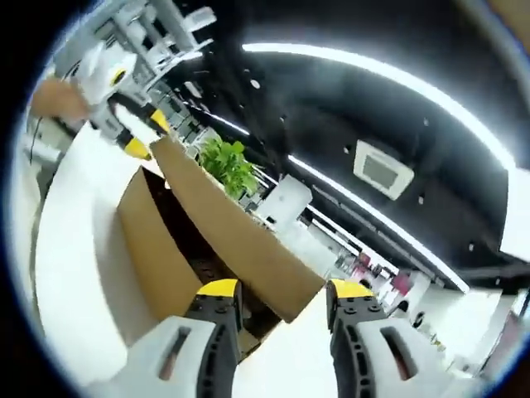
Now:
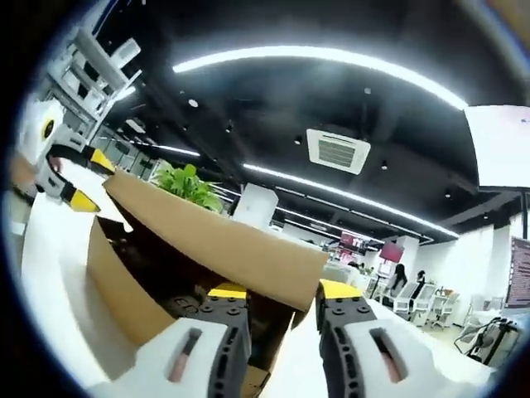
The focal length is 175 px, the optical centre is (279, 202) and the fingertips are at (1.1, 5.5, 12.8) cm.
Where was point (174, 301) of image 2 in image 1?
[195, 261]
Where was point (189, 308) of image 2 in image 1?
[206, 272]
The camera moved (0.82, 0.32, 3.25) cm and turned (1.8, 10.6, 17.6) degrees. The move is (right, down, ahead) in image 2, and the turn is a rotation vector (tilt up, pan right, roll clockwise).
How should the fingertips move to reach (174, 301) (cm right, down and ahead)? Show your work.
In image 1: (195, 261)
Lens distortion: too large to triangulate
Estimated depth ≈ 13.8 cm
Right of the camera ≈ -11.1 cm
Down from the camera ≈ 10.5 cm
Offset = (right, down, depth) - fingertips = (-11.1, 10.5, 13.8) - (1.1, 5.5, 12.8) = (-12.2, 5.0, 1.0) cm
Between the fingers? no
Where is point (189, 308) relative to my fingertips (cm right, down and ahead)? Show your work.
In image 1: (206, 272)
Lens distortion: too large to triangulate
Estimated depth ≈ 14.2 cm
Right of the camera ≈ -9.6 cm
Down from the camera ≈ 11.3 cm
Offset = (right, down, depth) - fingertips = (-9.6, 11.3, 14.2) - (1.1, 5.5, 12.8) = (-10.7, 5.8, 1.4) cm
Between the fingers? no
